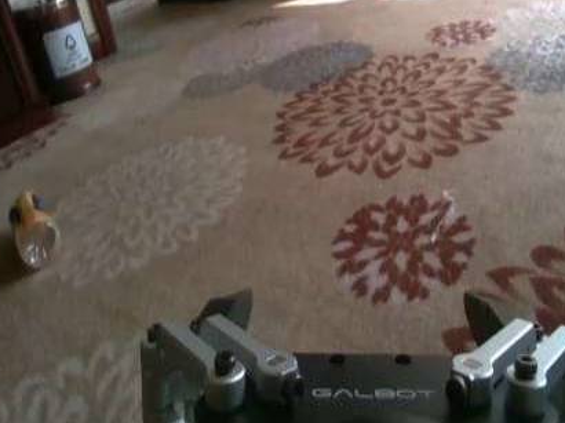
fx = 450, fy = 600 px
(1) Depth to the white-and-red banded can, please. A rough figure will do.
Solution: around 157cm
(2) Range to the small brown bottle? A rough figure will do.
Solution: around 78cm
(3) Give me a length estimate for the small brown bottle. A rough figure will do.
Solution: around 15cm
